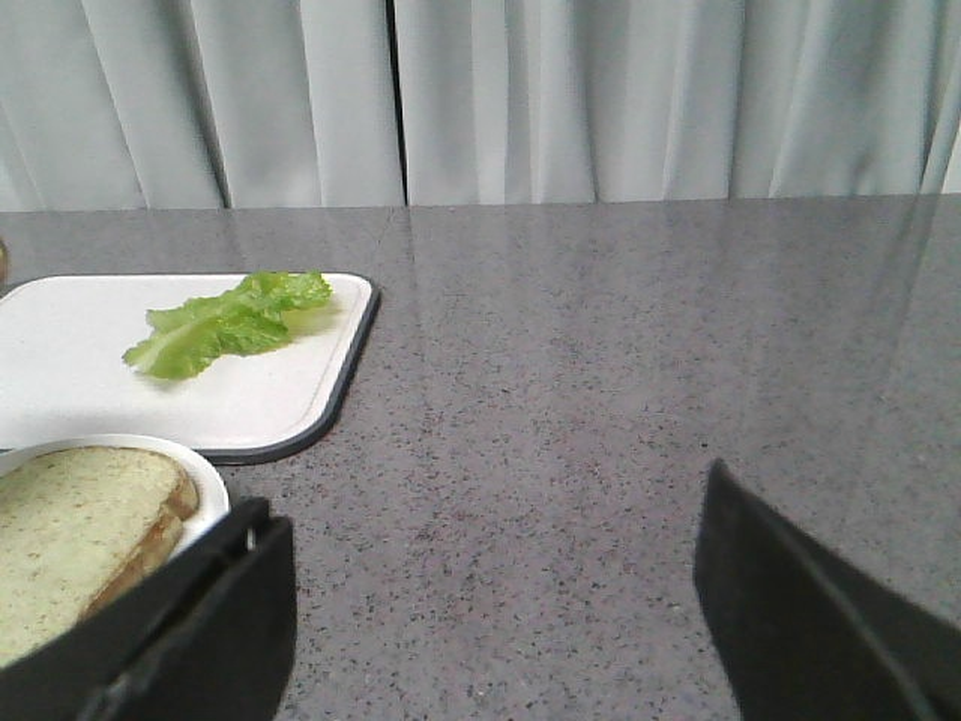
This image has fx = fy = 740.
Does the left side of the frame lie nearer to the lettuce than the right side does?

yes

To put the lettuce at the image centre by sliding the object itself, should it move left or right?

right

